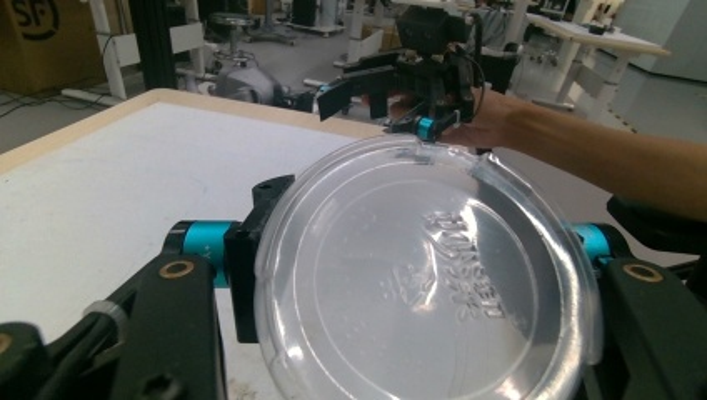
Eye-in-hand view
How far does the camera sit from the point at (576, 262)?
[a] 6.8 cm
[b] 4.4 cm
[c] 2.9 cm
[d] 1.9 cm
a
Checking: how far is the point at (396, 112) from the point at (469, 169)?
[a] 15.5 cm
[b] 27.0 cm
b
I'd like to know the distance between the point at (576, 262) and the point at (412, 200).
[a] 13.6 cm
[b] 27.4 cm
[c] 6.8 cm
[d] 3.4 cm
d
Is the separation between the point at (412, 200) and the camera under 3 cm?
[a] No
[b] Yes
a
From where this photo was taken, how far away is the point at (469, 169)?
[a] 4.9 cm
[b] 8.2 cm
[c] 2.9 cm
b
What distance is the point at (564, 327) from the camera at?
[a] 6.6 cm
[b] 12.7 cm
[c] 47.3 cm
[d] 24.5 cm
a
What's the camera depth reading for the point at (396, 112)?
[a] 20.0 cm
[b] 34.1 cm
b
